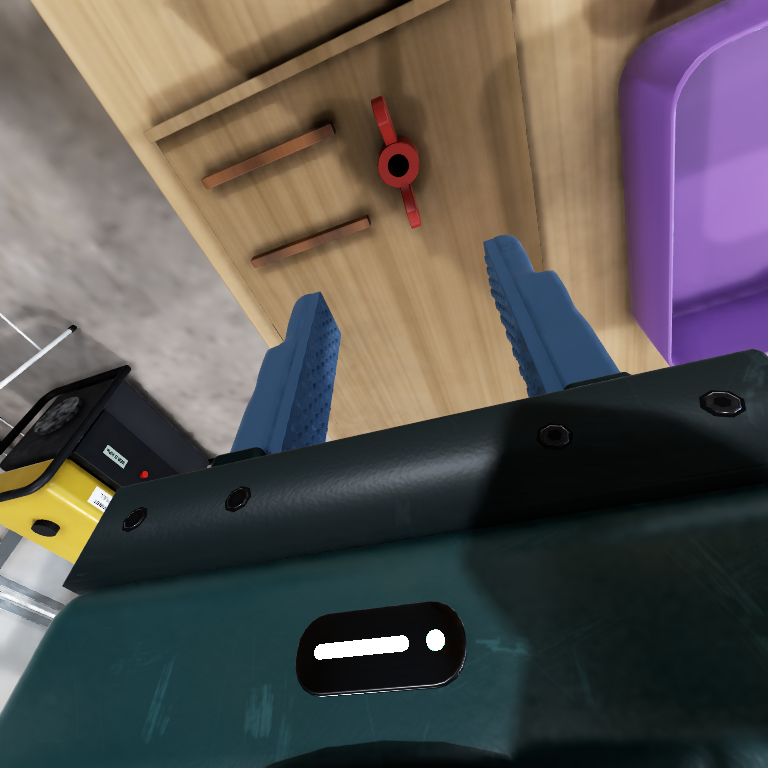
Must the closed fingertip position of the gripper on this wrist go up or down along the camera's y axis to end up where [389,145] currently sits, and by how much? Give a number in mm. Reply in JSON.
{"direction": "up", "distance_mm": 133}

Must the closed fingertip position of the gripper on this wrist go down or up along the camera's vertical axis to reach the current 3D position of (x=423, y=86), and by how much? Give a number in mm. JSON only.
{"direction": "up", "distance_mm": 170}

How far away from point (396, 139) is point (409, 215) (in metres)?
0.05

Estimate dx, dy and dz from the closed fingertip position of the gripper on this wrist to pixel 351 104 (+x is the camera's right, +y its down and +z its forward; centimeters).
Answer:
(-3.1, -16.3, 14.5)

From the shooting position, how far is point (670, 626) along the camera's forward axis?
0.04 m

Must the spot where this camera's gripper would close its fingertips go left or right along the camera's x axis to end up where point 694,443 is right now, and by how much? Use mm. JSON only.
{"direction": "right", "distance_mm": 30}

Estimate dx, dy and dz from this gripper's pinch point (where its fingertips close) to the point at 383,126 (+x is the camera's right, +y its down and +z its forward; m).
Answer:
(-0.008, -0.136, 0.125)

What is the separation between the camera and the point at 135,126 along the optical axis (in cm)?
31.3

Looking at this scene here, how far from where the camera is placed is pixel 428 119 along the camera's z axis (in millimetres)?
299

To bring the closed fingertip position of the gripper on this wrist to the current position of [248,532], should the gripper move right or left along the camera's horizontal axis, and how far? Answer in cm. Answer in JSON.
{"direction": "left", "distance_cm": 2.8}

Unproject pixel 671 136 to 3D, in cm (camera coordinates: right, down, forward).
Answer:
(16.6, -14.3, 24.1)

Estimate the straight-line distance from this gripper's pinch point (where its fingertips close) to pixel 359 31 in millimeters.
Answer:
219

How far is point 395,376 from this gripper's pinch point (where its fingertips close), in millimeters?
313

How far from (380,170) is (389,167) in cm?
1.3

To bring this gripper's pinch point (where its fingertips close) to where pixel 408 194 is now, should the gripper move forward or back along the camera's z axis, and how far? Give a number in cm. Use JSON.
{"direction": "forward", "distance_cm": 16.0}

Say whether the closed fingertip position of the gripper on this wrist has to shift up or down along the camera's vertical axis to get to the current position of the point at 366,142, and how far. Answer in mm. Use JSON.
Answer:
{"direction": "up", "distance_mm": 145}

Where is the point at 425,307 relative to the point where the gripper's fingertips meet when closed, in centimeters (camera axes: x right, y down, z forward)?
(3.2, -4.0, 25.3)

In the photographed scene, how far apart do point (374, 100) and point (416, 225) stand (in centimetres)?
8.4

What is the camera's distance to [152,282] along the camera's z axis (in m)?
1.29

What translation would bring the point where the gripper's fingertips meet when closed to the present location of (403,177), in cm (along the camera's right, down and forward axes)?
(0.6, -11.7, 15.5)
